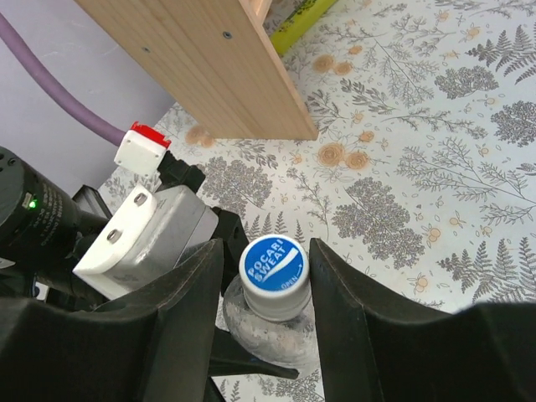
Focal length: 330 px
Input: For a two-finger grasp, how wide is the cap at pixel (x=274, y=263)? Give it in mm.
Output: Approximately 28 mm.
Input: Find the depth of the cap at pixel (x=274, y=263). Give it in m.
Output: Estimated at 0.138 m.
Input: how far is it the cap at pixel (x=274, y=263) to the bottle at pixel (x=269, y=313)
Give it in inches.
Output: ~1.0 in
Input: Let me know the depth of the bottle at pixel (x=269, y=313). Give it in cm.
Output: Roughly 14.5 cm.
